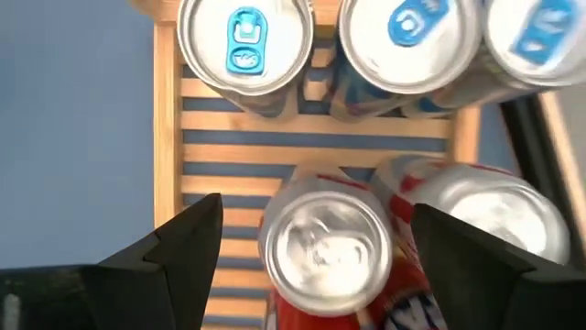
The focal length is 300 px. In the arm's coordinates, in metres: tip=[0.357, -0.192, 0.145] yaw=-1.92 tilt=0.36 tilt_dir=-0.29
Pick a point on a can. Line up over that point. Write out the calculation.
Can: at (244, 38)
Spot straight below the gripper: (322, 214)
Offset right in the picture ≈ -0.025 m
Offset up in the picture ≈ 0.056 m
Picture right, in the arm's axes = (cos(yaw), sin(yaw)) = (cos(-1.92), sin(-1.92)) = (-0.342, -0.940)
Picture up, in the arm's axes = (-sin(yaw), cos(yaw)) = (0.940, -0.342)
Move = offset right × picture right + offset up × picture up = -0.025 × (-0.342, -0.940) + 0.056 × (0.940, -0.342) = (0.061, 0.004) m
Goal = tip + move = (0.357, -0.192) + (0.061, 0.004) = (0.418, -0.188) m
Distance to move = √(0.061² + 0.004²) = 0.061 m
Lined up before the move (within 0.02 m)? 0.061 ≥ 0.02, so no
